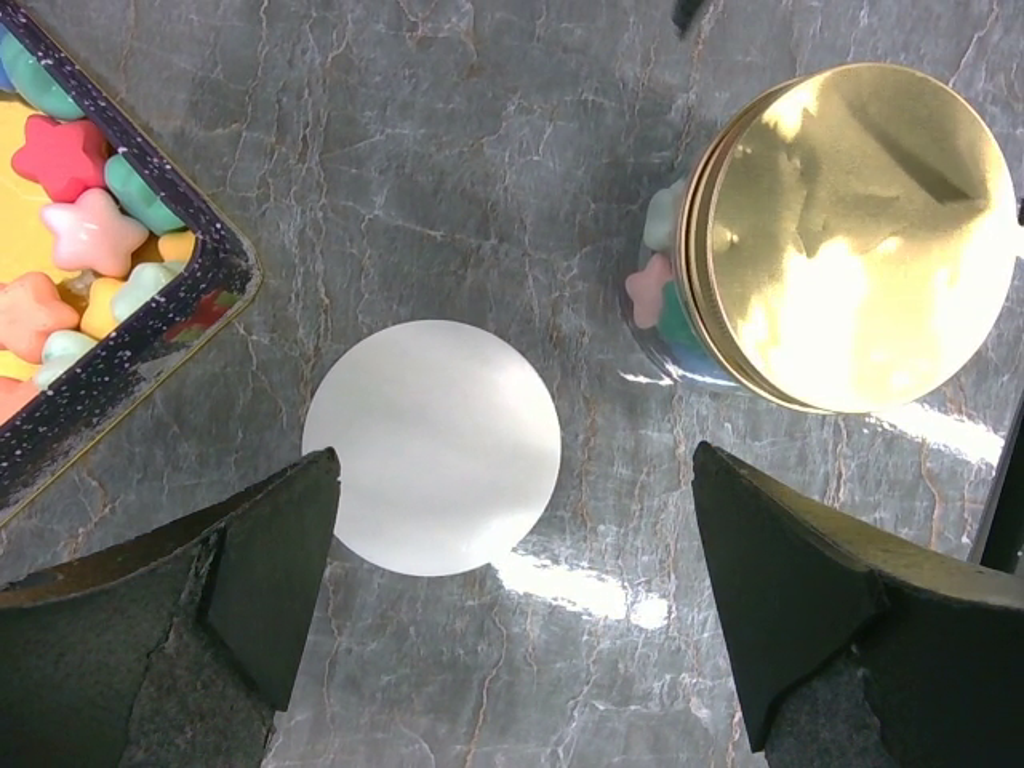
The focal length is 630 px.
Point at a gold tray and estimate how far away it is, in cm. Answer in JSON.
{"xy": [144, 344], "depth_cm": 14.3}
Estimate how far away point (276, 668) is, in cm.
11.2
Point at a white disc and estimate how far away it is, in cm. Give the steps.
Position in the image: (432, 447)
Edges: (389, 327), (482, 565)
Apparent size = sqrt((482 - 389)**2 + (565 - 327)**2) = 256 px
Real size ~ 8.2 cm
Distance = focal length * real size / apparent size = 630 * 8.2 / 256 = 20.2 cm
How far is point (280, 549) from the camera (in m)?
0.114
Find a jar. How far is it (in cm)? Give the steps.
Position in the image: (856, 232)
Edges: (810, 77), (897, 403)
Apparent size = sqrt((897 - 810)**2 + (403 - 77)**2) = 337 px
Real size ~ 8.0 cm
Distance = focal length * real size / apparent size = 630 * 8.0 / 337 = 15.0 cm
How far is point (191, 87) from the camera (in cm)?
18.4
